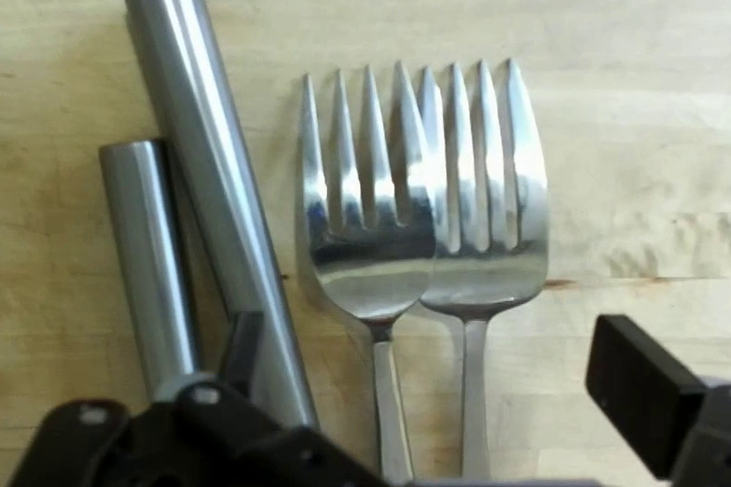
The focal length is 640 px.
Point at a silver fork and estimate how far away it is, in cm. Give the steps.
Pixel: (371, 252)
Endpoints: (313, 272), (429, 273)
Size in the image = sqrt((429 - 313)^2 + (273 - 272)^2) = 116 px
Physical size: about 3.7 cm
Depth = focal length * physical size / size in the image = 640 * 3.7 / 116 = 20.4 cm
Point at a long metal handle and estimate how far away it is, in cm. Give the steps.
Pixel: (168, 15)
Endpoints: (194, 210), (256, 192)
Size in the image = sqrt((256 - 194)^2 + (210 - 192)^2) = 65 px
Physical size: about 1.9 cm
Depth = focal length * physical size / size in the image = 640 * 1.9 / 65 = 18.7 cm
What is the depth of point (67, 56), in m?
0.200
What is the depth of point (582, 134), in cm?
21.0
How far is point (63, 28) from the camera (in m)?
0.197
